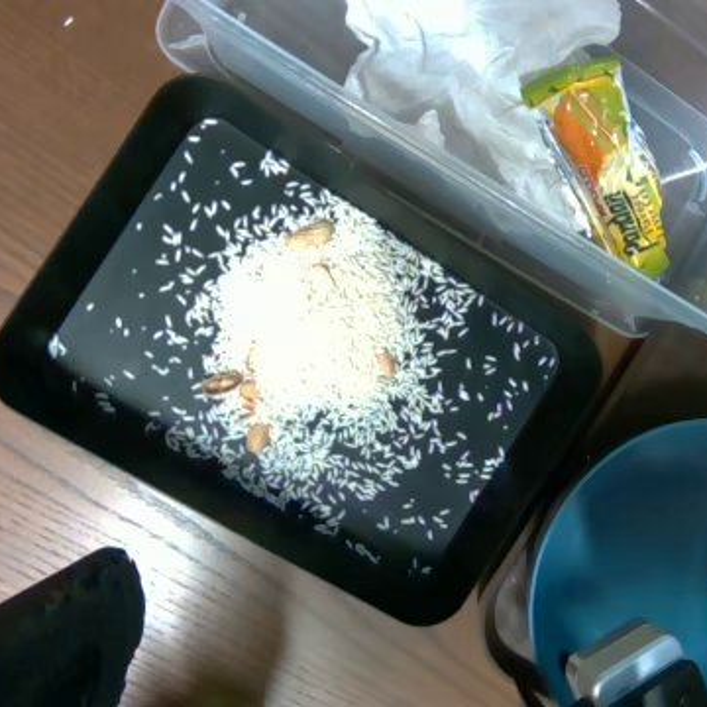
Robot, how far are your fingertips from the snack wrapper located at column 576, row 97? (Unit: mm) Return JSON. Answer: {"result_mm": 297}
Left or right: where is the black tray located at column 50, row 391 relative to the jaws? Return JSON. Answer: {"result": "left"}
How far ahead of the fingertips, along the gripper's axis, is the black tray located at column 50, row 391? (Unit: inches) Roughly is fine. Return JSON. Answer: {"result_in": 9}
